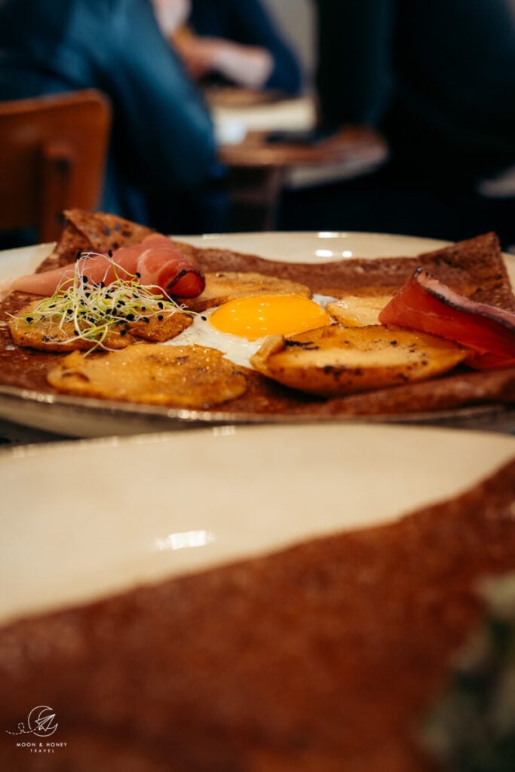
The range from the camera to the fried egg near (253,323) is 394 mm.
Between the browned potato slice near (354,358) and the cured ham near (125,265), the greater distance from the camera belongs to the cured ham.
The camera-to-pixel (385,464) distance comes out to 288 mm.
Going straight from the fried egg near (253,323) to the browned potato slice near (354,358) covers 60 mm.
